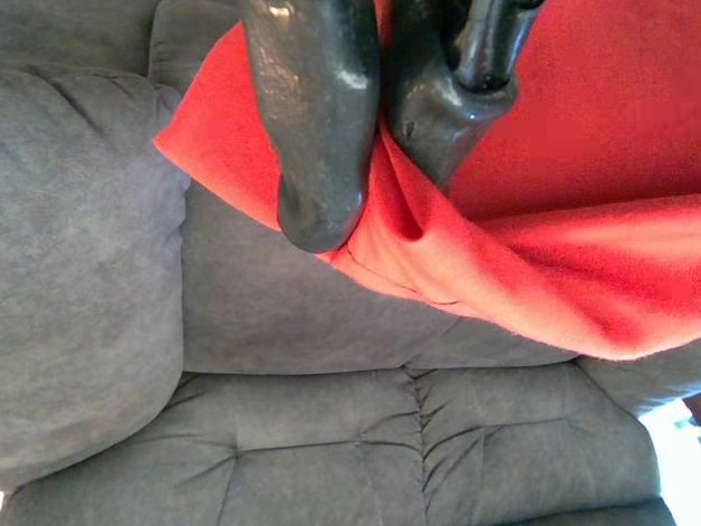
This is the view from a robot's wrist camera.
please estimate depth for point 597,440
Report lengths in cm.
100.2

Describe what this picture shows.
Black gripper fingers are holding a red cloth in front of a grey padded sofa, with a bright area at the right edge.

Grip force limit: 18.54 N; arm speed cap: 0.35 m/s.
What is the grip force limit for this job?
The grip force limit is 18.54 N.

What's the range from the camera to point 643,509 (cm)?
100.7

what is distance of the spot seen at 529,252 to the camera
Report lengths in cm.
8.5

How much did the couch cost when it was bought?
I can't tell the couch's price from a photo.

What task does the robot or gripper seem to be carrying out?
It seems to be handling a piece of cloth, perhaps to fold it or lay it out.

